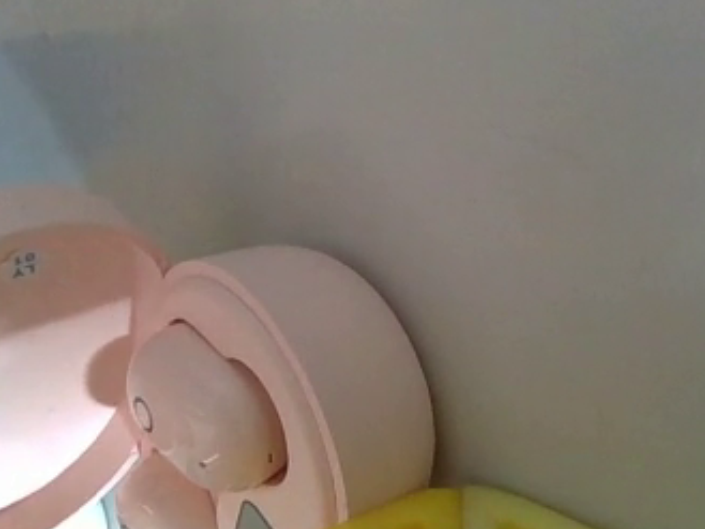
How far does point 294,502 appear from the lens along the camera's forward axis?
0.088 meters

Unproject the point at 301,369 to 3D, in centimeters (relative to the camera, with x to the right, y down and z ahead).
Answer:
(-0.5, 1.0, 8.1)

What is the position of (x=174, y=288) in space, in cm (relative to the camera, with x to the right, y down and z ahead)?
(-1.9, 0.3, 9.7)

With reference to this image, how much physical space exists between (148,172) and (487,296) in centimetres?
7.4

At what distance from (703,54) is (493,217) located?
0.027 m

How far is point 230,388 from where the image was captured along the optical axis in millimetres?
88

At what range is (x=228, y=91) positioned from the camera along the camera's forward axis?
0.111 meters

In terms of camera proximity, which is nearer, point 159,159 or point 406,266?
point 406,266

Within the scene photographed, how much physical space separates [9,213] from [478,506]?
65 mm

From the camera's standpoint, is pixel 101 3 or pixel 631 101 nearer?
pixel 631 101

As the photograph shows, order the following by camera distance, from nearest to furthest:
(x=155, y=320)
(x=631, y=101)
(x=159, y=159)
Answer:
(x=631, y=101)
(x=155, y=320)
(x=159, y=159)

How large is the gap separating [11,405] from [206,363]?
0.137 ft

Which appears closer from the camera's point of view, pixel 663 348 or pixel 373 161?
pixel 663 348

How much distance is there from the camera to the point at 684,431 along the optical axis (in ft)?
0.219

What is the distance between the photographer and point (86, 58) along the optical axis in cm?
14.5

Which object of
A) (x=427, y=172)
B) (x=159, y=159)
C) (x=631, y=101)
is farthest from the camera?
(x=159, y=159)

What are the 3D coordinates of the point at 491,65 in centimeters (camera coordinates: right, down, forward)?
(1.2, -1.8, 7.3)

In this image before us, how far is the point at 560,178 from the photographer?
0.229 ft

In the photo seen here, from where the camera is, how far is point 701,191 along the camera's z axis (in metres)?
0.059

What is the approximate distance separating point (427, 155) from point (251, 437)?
3.3 centimetres

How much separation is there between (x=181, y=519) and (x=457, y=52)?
0.073 meters

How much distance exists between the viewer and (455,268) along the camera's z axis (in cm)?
8.4

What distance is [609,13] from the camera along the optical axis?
0.061m
